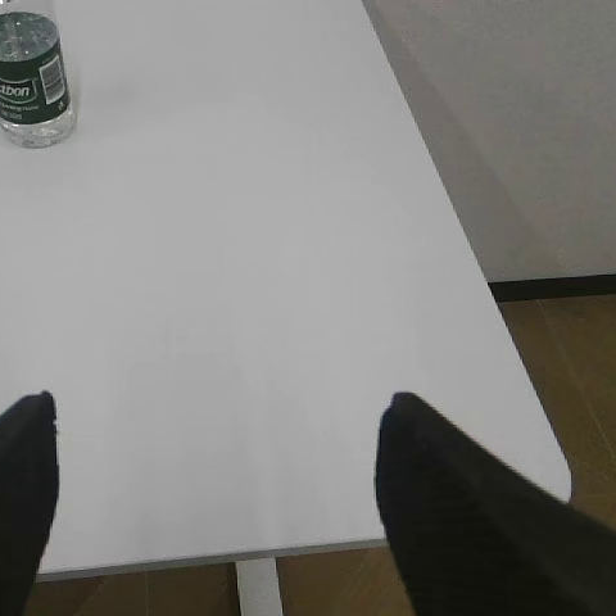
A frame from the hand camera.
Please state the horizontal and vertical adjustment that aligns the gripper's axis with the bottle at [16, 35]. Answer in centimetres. 12.2 centimetres to the left, 5.0 centimetres up.
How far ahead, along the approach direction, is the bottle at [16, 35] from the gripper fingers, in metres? 0.349 metres.
